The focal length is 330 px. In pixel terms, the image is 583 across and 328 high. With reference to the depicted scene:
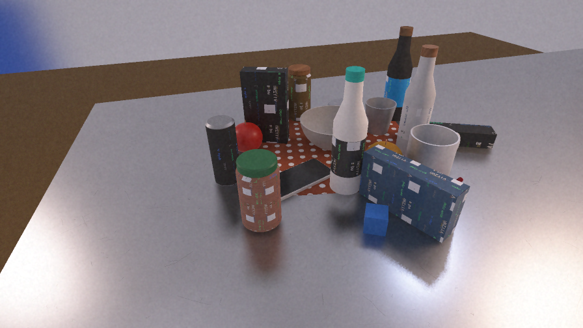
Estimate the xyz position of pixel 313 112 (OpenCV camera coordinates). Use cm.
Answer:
(5.4, -12.7, 80.3)

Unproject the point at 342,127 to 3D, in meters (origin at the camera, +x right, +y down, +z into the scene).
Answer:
(0.086, -0.062, 0.548)

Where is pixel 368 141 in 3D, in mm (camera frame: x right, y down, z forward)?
(186, -54, 788)

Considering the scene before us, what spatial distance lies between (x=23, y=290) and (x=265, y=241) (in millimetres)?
343

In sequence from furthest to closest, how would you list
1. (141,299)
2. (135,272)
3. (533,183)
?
1. (533,183)
2. (135,272)
3. (141,299)

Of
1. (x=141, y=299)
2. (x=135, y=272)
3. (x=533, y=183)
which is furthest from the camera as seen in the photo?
(x=533, y=183)

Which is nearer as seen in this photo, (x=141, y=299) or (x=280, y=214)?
(x=141, y=299)

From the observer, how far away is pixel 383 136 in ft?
2.643

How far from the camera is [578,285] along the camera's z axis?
44.9 centimetres

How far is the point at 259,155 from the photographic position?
0.503 m

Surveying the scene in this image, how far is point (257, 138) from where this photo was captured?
2.377 feet

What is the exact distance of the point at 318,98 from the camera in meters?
1.019

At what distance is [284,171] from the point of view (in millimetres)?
674

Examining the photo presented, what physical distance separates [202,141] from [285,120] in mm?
216

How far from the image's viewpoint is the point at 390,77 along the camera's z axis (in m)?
0.827

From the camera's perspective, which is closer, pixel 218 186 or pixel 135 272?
pixel 135 272

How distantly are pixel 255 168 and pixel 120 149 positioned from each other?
46.9 centimetres

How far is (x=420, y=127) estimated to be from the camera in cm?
66.1

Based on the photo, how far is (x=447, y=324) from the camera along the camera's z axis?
40.6 centimetres

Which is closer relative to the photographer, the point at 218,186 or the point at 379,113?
the point at 218,186

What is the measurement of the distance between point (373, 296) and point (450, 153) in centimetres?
31.4

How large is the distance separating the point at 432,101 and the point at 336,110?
0.231m

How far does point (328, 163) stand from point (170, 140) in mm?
396
